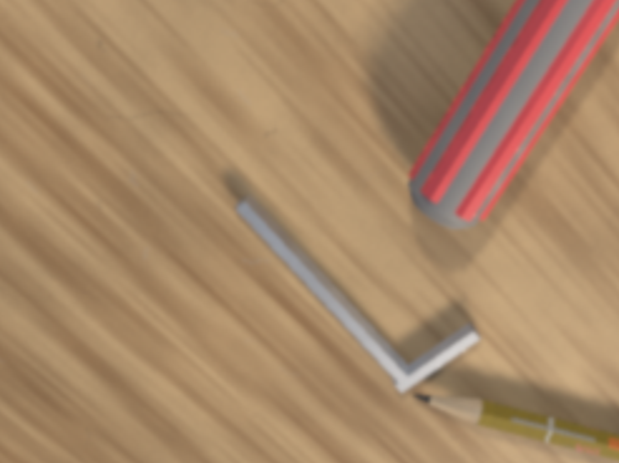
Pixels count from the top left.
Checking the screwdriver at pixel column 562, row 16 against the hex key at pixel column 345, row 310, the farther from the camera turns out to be the hex key.
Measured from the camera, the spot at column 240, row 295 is 0.230 meters away.
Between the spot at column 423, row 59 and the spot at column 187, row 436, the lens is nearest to the spot at column 423, row 59.
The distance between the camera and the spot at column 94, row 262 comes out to 0.228 meters.
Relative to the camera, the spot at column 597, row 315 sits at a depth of 0.227 meters.
